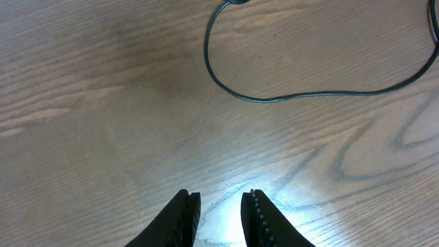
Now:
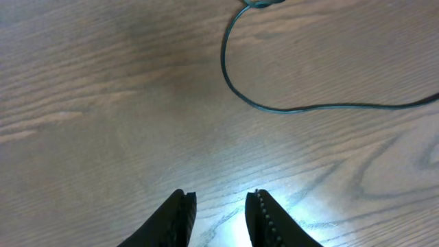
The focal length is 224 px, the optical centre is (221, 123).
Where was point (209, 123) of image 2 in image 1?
[195, 114]
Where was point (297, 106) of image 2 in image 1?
[278, 96]
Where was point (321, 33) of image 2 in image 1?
[298, 26]
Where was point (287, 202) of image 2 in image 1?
[273, 187]
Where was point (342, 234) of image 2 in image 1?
[326, 215]
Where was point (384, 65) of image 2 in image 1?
[358, 54]
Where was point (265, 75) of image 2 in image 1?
[246, 67]
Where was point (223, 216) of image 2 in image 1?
[212, 203]
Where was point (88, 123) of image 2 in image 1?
[77, 118]
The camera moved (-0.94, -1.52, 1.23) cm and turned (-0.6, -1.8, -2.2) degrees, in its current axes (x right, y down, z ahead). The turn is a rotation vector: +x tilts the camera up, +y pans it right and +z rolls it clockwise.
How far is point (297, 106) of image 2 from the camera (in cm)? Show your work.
Same point in image 1: (278, 96)
Lens distortion: small
Corrected for the turn = (278, 96) rotated by (0.6, 1.8, 2.2) degrees = (287, 96)
Parallax in x = 287 - 297 = -10 px
Pixels from centre = 287 - 221 = 66 px
Depth = (focal length · move right - pixels from centre · move ahead) / parallax = (224 · (-0.94) - 66 · 1.23) / (-10) = (-210.56 - 81.18) / (-10) = -291.74 / (-10) = 29.2 cm
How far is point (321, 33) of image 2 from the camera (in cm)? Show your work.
Same point in image 1: (298, 26)
Lens distortion: small
Corrected for the turn = (298, 26) rotated by (0.6, 1.8, 2.2) degrees = (310, 25)
Parallax in x = 310 - 321 = -11 px
Pixels from centre = 310 - 221 = 89 px
Depth = (focal length · move right - pixels from centre · move ahead) / parallax = (224 · (-0.94) - 89 · 1.23) / (-11) = (-210.56 - 109.47) / (-11) = -320.03 / (-11) = 29.1 cm
